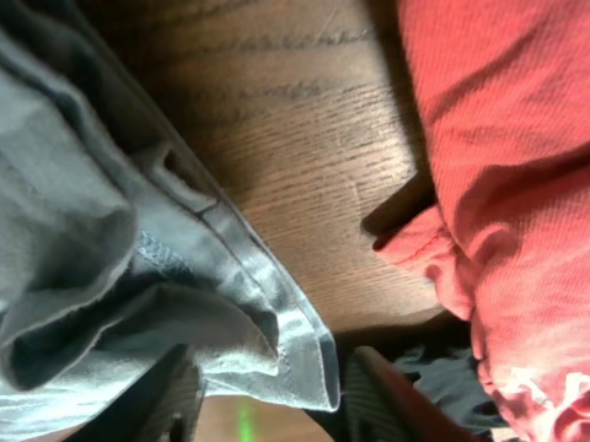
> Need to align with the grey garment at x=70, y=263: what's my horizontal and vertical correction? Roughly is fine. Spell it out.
Left by four centimetres / up by three centimetres
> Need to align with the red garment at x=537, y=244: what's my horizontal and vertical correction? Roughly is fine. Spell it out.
Right by six centimetres / up by three centimetres
